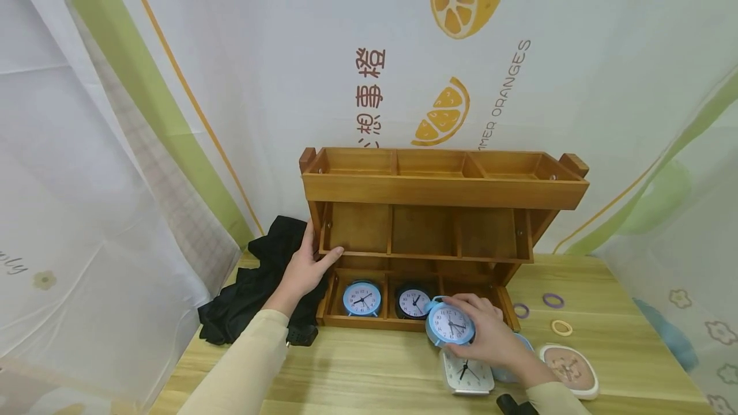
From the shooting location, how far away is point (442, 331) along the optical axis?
505 millimetres

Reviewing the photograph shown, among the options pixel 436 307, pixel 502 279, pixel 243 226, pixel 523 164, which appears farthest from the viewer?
pixel 243 226

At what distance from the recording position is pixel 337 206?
0.58 metres

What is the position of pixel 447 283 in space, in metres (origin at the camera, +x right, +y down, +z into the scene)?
(0.184, 0.199, 0.638)

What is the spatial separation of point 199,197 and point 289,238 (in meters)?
0.21

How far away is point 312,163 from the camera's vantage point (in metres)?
0.42

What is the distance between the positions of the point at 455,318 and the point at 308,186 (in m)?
0.40

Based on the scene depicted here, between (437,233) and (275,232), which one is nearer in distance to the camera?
(437,233)

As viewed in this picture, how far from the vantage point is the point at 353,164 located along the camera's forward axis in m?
0.50

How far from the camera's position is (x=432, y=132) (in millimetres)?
482

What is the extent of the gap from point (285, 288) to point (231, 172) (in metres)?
0.28

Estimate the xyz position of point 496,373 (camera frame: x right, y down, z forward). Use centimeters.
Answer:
(22.7, 33.1, 48.4)

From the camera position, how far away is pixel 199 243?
1.908 ft

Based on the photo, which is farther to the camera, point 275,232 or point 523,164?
point 275,232

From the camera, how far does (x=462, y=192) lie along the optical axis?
15.13 inches

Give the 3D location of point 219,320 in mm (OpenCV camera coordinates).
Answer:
(-315, 261, 562)

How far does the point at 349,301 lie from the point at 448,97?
0.50 m

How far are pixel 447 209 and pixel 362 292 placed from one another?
290 mm

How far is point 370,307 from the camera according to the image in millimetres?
601

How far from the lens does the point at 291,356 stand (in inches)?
21.74

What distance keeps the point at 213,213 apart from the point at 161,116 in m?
0.26

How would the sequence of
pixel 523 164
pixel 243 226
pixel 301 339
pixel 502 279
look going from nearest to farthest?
1. pixel 301 339
2. pixel 523 164
3. pixel 502 279
4. pixel 243 226

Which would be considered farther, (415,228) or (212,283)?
(212,283)
